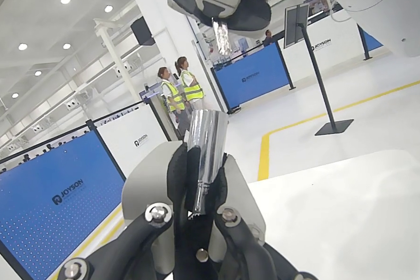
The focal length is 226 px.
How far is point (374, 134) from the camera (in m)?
1.777
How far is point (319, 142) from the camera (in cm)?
210.5
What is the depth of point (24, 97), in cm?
571.1
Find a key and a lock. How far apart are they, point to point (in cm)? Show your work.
Key: at (224, 40), depth ≈ 11.2 cm
Lock: at (207, 143), depth ≈ 11.4 cm
Difference in the image plane ≈ 5.3 cm
Depth difference = 11.4 − 11.2 = 0.2 cm
Total distance = √(difference in the image plane² + depth difference²) = √(5.3² + 0.2²) = 5.3 cm
